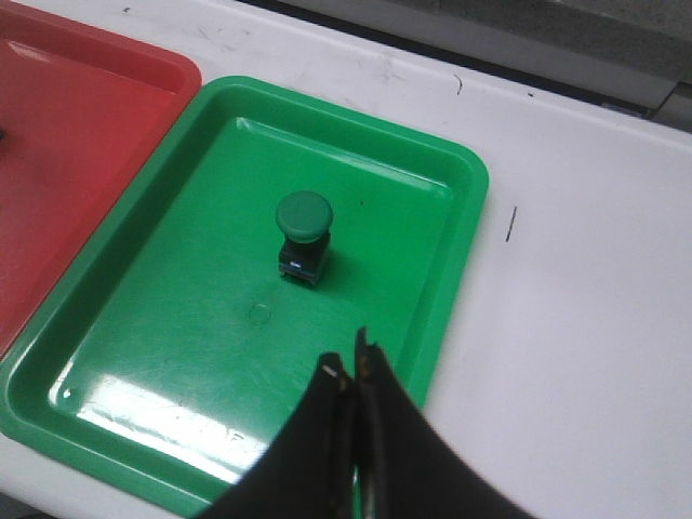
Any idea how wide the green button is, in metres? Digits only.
0.037
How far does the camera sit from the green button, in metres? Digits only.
0.351
